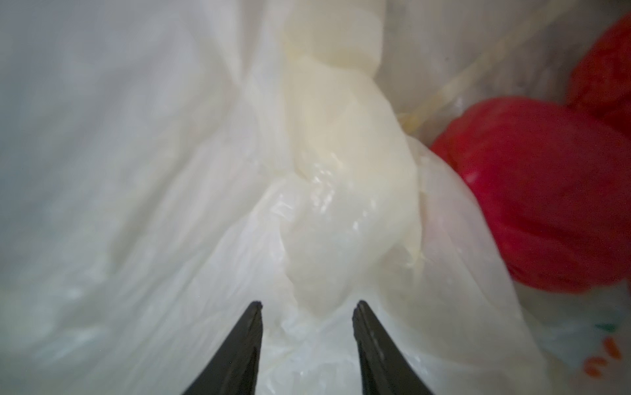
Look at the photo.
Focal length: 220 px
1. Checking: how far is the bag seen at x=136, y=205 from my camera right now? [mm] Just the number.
181
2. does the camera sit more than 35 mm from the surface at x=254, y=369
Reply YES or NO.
YES
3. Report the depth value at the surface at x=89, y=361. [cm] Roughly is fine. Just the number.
20
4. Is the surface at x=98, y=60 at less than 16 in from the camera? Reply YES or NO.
YES
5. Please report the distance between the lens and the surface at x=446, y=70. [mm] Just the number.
131
